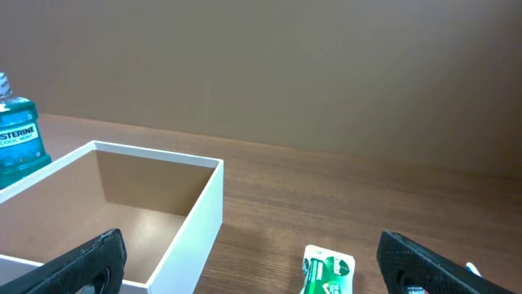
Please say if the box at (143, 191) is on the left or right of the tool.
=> left
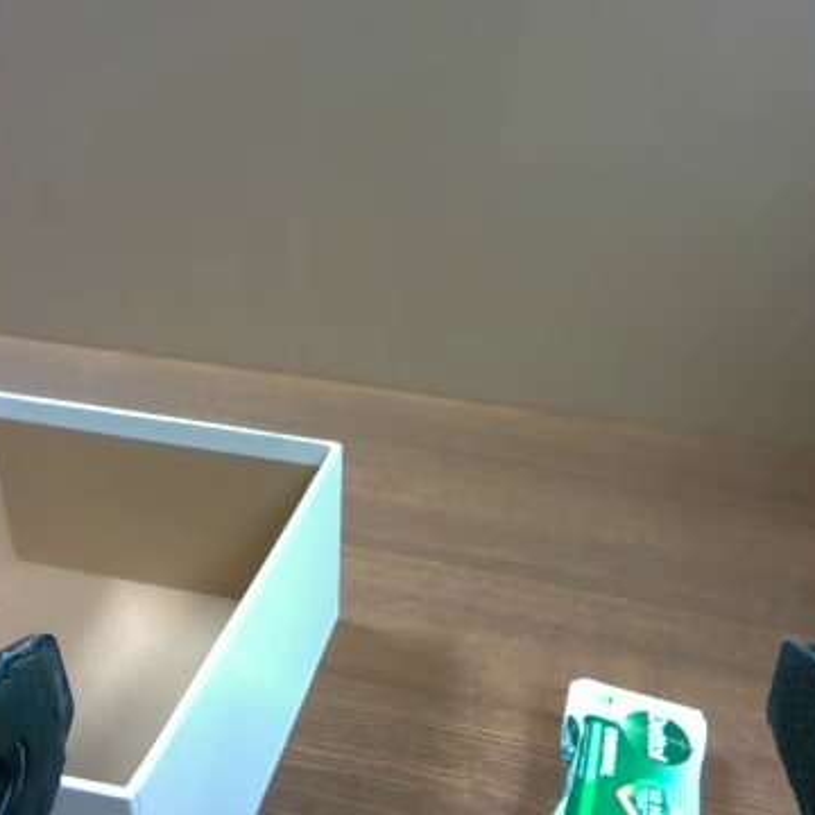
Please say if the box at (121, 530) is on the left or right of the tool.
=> left
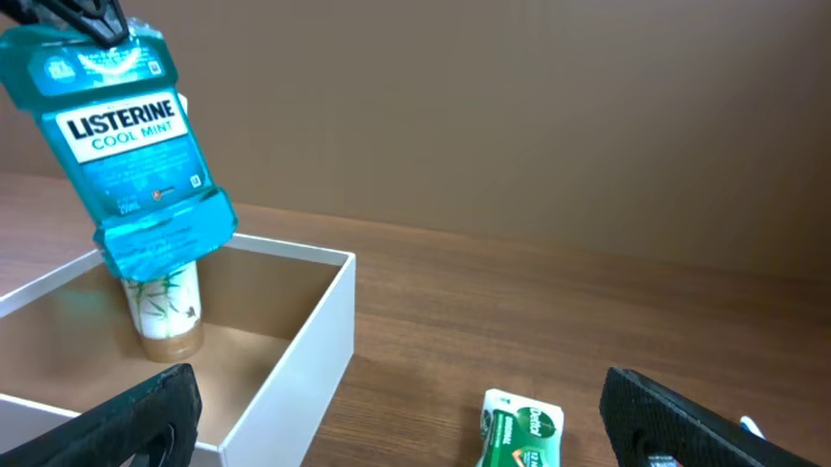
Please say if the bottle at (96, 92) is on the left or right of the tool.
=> left
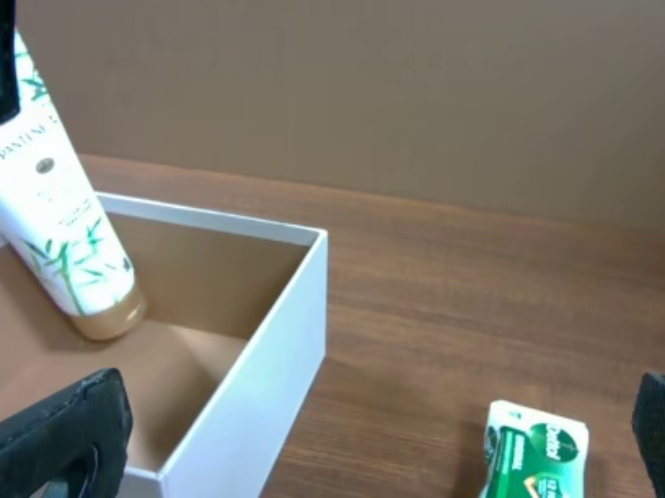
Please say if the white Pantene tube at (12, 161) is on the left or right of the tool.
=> left
